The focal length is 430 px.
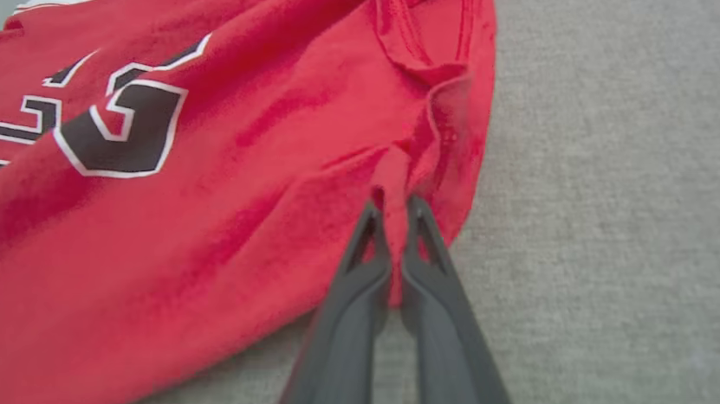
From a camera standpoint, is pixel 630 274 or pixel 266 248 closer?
pixel 630 274

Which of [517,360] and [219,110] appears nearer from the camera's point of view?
[517,360]

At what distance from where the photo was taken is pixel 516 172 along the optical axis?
13.4cm

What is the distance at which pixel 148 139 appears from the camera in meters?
0.179

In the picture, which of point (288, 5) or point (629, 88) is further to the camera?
point (288, 5)

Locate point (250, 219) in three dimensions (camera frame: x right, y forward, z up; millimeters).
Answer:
(-35, 138, -5)

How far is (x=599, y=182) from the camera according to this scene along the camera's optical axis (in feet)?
0.409

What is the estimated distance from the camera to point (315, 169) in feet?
0.439

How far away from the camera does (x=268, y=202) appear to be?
13.9 cm

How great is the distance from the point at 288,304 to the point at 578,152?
102 mm

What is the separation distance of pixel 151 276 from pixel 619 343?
0.136 meters

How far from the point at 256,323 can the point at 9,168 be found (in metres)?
0.121

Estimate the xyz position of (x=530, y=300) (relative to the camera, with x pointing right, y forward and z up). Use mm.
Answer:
(46, 111, -26)

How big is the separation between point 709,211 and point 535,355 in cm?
6.7

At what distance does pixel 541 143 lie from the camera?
5.45 inches

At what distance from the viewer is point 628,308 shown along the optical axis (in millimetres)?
103

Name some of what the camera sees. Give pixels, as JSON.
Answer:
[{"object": "red fabric", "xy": [403, 180]}]

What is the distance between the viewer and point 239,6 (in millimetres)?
217
